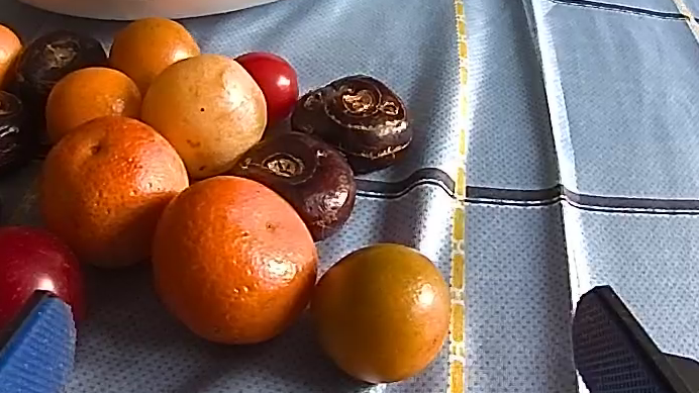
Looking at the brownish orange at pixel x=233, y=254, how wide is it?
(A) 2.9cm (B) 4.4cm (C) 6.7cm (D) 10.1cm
B

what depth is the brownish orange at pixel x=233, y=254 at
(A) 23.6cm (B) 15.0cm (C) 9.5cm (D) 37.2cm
B

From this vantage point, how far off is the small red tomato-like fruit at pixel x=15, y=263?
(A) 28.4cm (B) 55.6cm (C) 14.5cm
C

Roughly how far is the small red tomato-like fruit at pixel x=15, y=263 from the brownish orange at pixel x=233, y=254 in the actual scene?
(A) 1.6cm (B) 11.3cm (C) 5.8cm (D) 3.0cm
C

